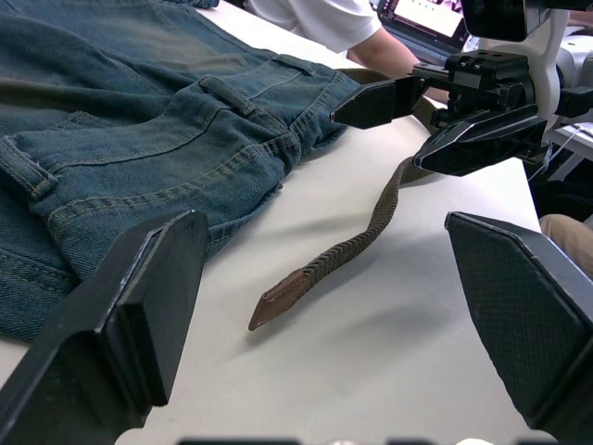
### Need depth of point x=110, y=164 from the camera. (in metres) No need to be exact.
Depth: 0.22 metres.

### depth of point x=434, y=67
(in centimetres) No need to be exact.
I'd say 25 centimetres.

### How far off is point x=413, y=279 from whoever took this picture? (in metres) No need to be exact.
It's about 0.25 metres away.

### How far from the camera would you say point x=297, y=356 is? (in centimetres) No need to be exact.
It's about 17 centimetres away.

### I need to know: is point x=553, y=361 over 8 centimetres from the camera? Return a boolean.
False

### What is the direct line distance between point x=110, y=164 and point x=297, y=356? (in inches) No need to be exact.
They're about 6 inches apart.

